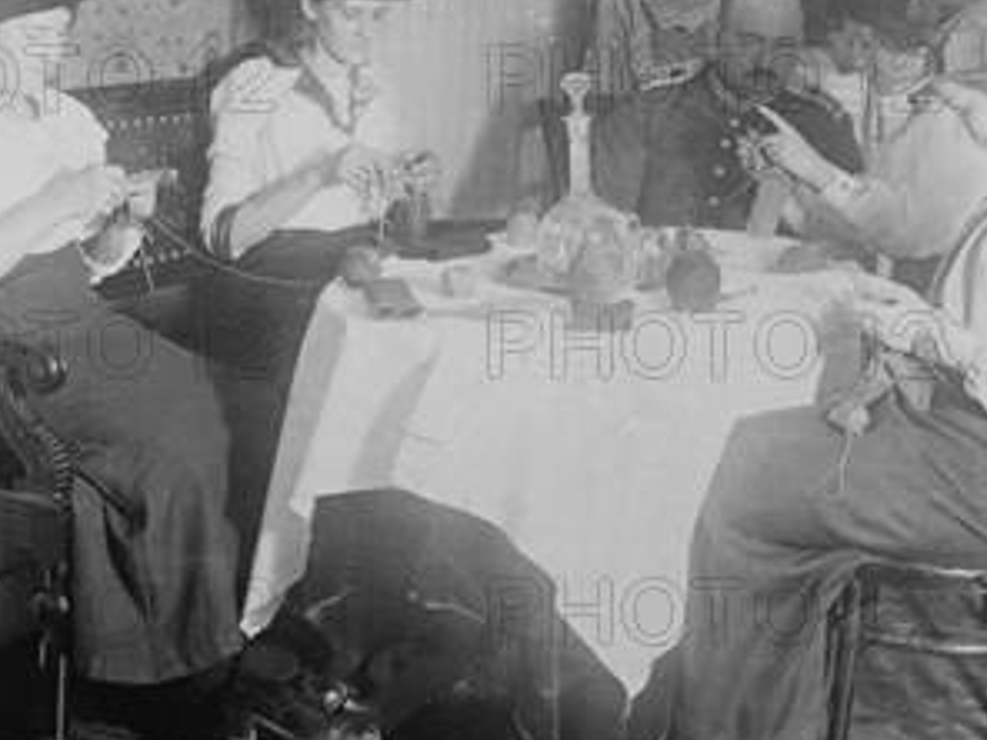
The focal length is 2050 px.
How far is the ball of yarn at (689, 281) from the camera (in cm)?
359.4
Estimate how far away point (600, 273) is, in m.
3.564
